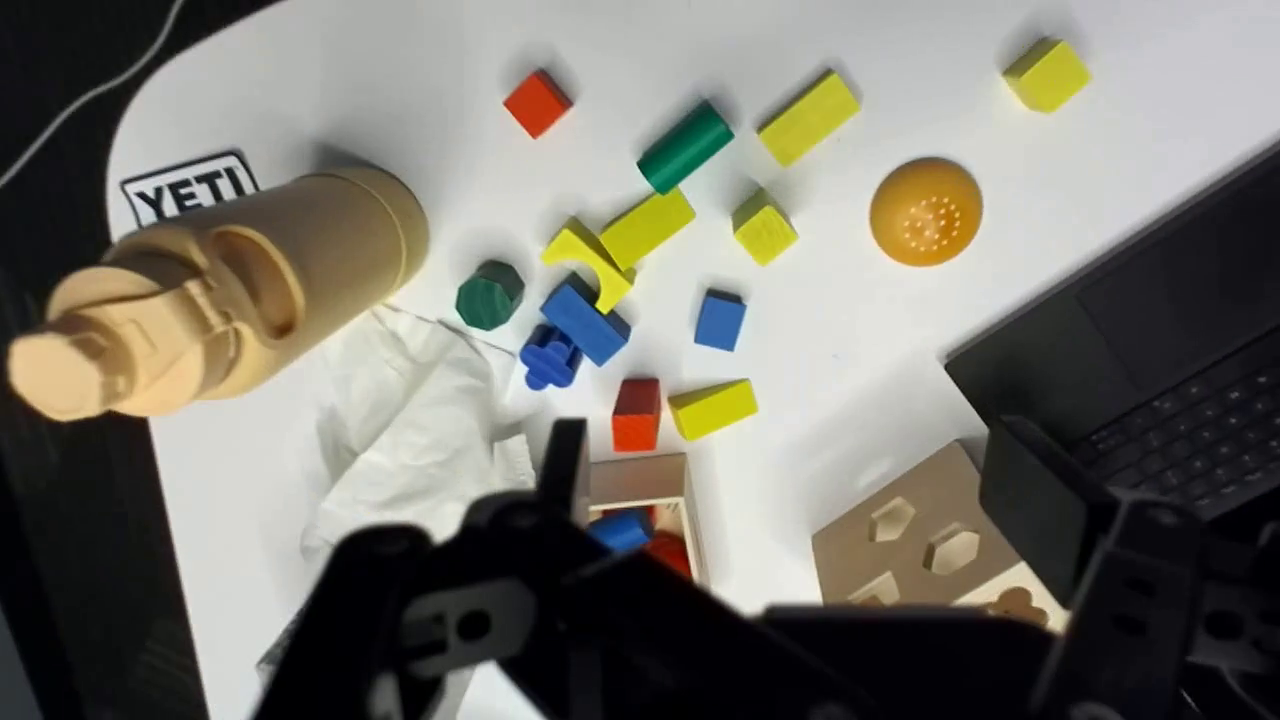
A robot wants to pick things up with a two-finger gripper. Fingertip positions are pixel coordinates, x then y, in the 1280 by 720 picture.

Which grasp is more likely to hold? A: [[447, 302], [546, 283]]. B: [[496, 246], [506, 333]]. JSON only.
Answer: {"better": "B", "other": "blocked"}

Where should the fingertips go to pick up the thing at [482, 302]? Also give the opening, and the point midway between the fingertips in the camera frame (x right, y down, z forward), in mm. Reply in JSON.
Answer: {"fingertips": [[452, 323], [536, 260]], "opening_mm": 80, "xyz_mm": [-107, -50, 513]}

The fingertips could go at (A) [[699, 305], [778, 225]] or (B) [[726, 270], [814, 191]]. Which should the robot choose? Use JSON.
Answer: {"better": "B", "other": "finger_hits_object"}

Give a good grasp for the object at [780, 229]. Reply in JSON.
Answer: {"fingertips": [[732, 250], [793, 197]]}

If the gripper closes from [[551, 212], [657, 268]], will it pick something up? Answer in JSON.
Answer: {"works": true}

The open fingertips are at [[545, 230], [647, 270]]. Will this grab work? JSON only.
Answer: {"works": true}

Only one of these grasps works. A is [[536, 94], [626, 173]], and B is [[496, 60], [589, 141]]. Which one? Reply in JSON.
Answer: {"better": "B", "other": "finger_hits_object"}

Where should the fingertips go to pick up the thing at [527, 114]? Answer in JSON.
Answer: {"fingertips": [[514, 129], [572, 74]]}

